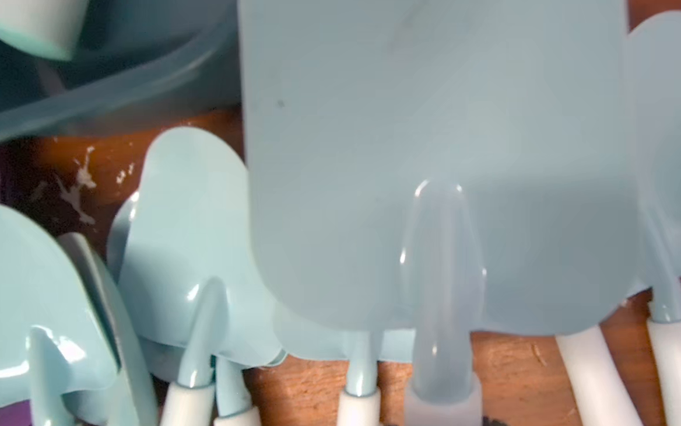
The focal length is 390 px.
The actual distance between the held shovel at (x=429, y=84) and pixel (x=257, y=345) is close to one hundred thirty-four millimetres.
The distance from the camera to the held shovel at (x=429, y=84) is eighty-three millimetres.
Seen from the camera, pixel (x=677, y=388) lies at a depth of one hundred twenty-four millimetres.
A string stretched from pixel (x=677, y=388) to pixel (x=635, y=381) would measure sixteen millimetres.
distance from pixel (x=506, y=168) to pixel (x=290, y=414) is roughly one hundred fifty-seven millimetres
The camera is separated from pixel (x=257, y=345) by one hundred seventy-seven millimetres.
Along the camera's viewing axis, pixel (x=290, y=414) is one hundred eighty-nine millimetres out.
Pixel (x=635, y=381) has a depth from the camera of one hundred forty millimetres.
